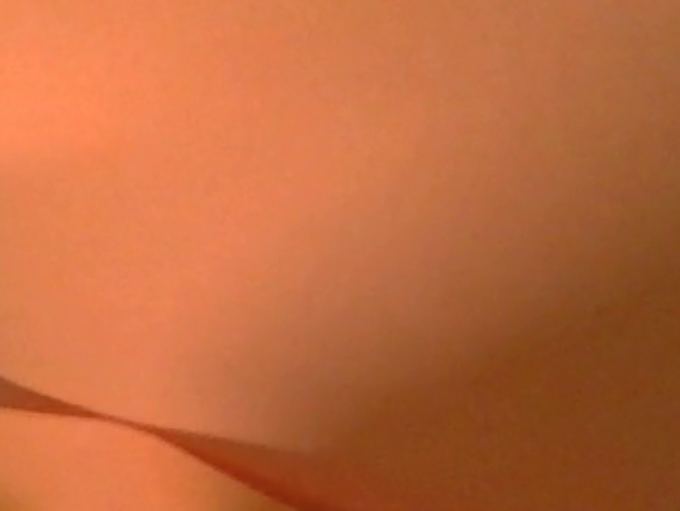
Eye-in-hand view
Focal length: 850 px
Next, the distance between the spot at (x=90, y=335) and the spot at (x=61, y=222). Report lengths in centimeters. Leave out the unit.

1.2

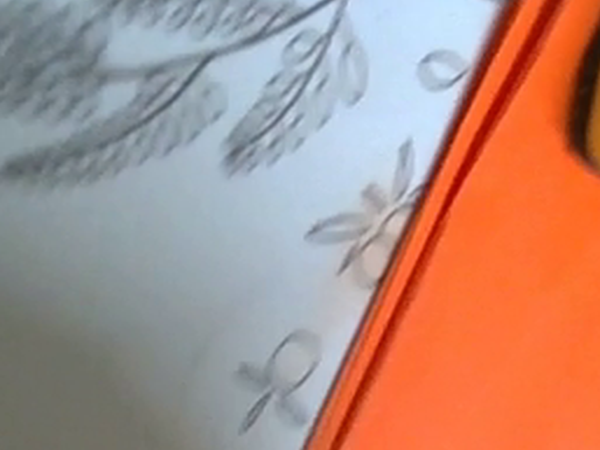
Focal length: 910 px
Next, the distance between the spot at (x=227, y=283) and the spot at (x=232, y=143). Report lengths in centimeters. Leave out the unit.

1.1

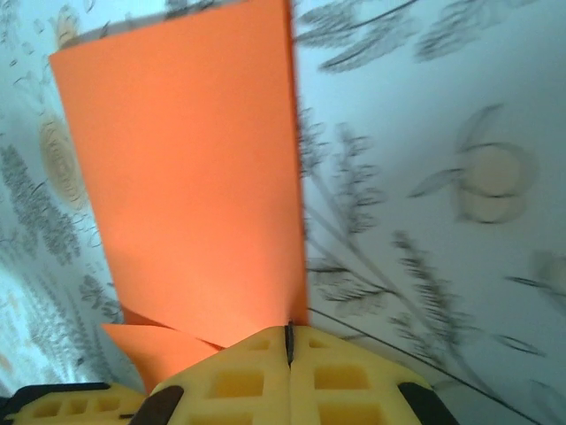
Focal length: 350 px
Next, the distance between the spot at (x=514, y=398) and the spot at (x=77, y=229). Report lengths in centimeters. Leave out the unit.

17.3

